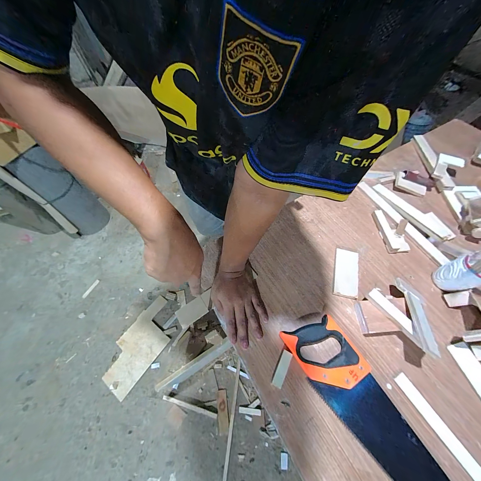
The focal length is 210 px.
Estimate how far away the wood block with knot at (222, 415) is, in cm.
97.2
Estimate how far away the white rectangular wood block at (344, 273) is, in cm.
51.6
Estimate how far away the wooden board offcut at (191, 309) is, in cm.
47.3
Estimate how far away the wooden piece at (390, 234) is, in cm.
56.9
